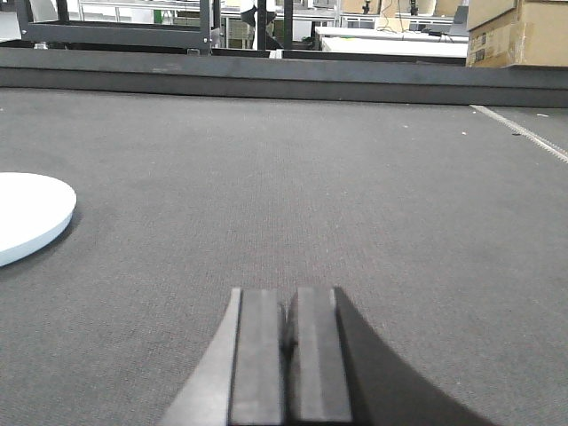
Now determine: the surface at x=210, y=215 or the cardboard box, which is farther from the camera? I'd go with the cardboard box.
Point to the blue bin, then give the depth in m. I don't see any blue bin in this image.
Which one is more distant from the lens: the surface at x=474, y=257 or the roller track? I'd need a view that shows the roller track, and this one doesn't.
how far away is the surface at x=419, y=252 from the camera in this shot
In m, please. Roughly 0.410 metres from the viewpoint.
